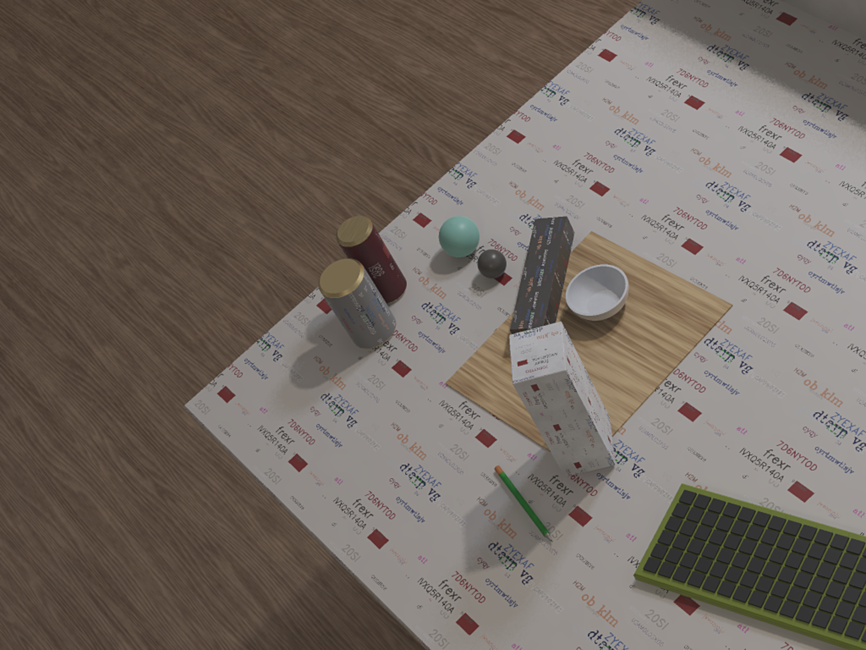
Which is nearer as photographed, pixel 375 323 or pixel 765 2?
pixel 375 323

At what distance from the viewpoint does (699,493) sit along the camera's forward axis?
80.95 inches

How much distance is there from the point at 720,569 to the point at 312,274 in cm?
174.4

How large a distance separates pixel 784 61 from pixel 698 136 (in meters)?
0.17

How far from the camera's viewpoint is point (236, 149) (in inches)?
154.36

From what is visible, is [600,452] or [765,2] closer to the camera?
[600,452]

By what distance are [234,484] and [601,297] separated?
4.004 ft

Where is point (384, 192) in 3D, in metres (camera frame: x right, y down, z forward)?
(-0.101, -0.274, 3.658)

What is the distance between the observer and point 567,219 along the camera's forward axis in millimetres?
2370

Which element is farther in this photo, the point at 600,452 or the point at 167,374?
the point at 167,374

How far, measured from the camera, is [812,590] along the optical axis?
1.93 m

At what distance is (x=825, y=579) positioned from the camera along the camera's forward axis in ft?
6.33

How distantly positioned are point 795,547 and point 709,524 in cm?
10.6

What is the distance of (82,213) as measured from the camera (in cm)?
398.1

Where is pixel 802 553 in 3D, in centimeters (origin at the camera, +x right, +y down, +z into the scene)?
(40.9, 25.2, 195.5)

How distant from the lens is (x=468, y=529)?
2.16 metres

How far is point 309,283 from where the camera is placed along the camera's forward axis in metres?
3.57
